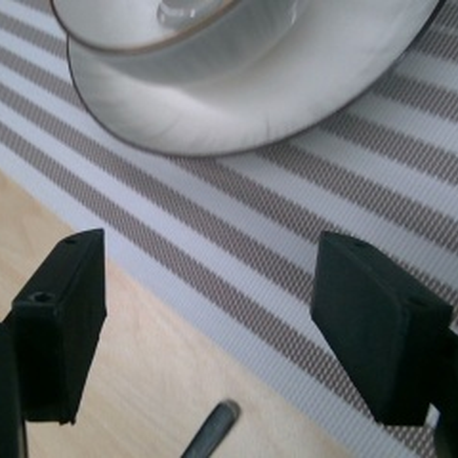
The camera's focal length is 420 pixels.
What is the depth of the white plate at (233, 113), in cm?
18.1
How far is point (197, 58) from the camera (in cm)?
14.7
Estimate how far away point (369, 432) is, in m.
0.151
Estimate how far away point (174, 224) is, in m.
0.206
